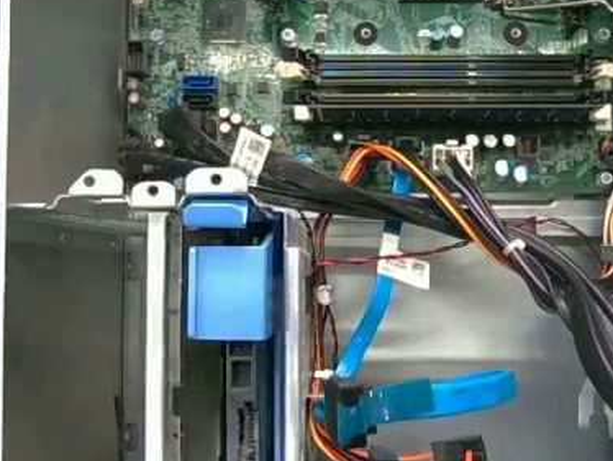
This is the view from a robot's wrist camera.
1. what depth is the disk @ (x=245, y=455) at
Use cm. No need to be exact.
about 19 centimetres
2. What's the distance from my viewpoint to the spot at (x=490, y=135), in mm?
about 307 millimetres
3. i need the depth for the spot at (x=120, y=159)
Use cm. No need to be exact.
about 31 centimetres
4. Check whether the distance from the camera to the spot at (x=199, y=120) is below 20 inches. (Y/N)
Y
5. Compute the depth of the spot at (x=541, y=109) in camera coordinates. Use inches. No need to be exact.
about 11 inches
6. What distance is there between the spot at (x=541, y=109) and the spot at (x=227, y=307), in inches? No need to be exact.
about 7 inches
